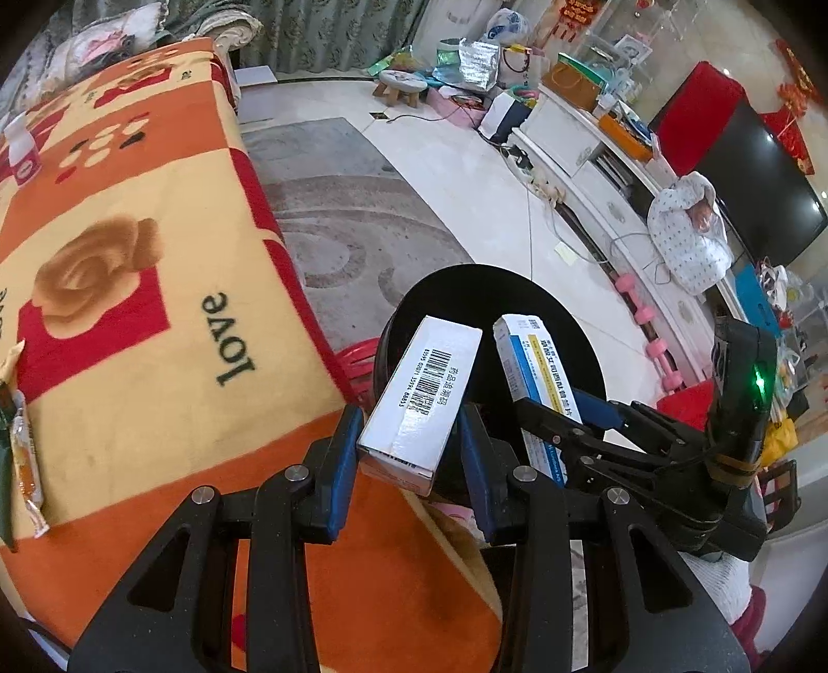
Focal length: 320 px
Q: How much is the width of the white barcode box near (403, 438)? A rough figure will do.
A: approx. 0.03 m
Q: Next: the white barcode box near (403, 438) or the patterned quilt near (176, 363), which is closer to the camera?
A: the white barcode box
